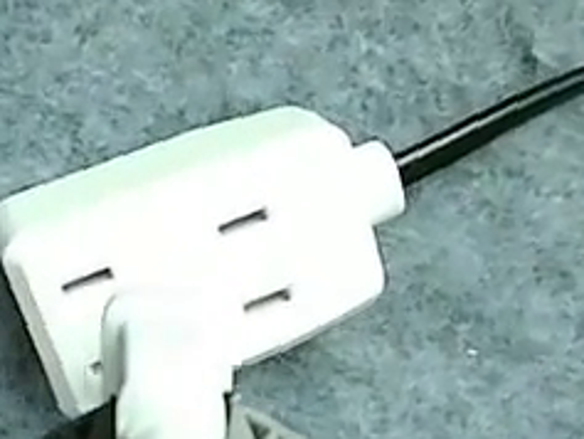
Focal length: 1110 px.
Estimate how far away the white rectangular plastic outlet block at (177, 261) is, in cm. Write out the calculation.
Real size ~ 5.6 cm
Edge pixels: (25, 316), (399, 183)
Size in pixels = sqrt((399 - 25)**2 + (316 - 183)**2) = 397 px
Distance from the camera = focal length * real size / size in pixels = 1110 * 5.6 / 397 = 15.7 cm
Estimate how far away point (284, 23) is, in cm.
15.9
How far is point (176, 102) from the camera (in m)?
0.159
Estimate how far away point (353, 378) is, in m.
0.181
